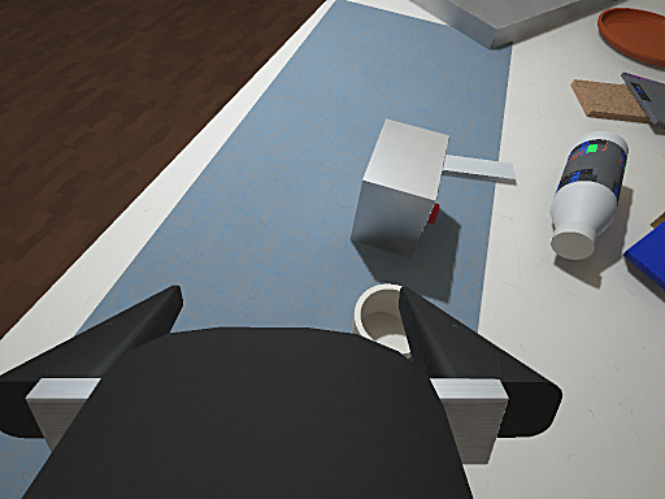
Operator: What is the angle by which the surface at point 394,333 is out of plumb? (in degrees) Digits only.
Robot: 90
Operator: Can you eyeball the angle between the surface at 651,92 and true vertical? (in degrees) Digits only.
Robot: 82
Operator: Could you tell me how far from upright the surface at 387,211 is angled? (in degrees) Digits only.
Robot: 0
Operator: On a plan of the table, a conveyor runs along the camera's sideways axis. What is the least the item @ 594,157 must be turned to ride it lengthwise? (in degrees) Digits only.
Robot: 59
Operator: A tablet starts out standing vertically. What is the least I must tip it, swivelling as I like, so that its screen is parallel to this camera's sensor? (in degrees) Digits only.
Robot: 54
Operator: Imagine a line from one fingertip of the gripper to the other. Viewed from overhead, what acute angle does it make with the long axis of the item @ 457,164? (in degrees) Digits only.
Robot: 5
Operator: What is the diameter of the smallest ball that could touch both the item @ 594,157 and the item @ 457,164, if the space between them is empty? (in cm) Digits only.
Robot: 3.6
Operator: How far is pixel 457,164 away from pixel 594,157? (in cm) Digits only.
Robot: 11.4
